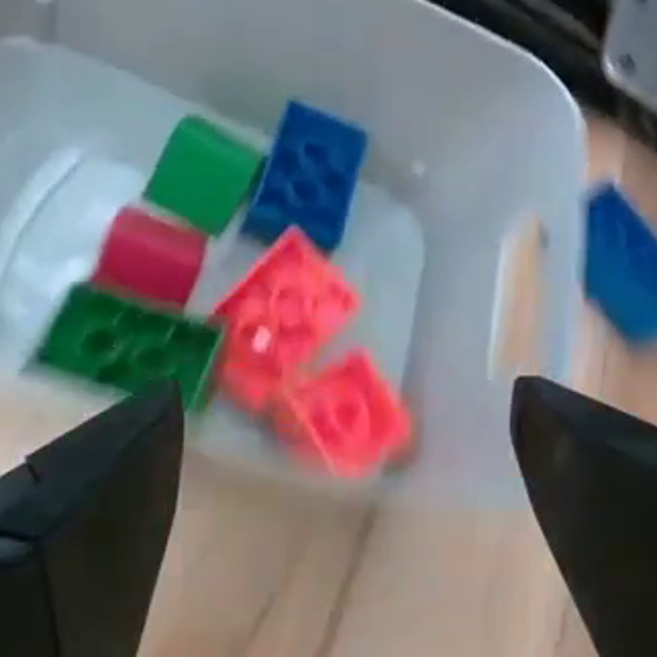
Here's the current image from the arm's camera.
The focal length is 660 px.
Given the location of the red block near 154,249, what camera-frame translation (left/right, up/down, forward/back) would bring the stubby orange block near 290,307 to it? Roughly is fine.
4 centimeters to the left, 2 centimeters up, 0 centimeters back
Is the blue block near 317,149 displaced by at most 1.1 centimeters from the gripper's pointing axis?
Nope
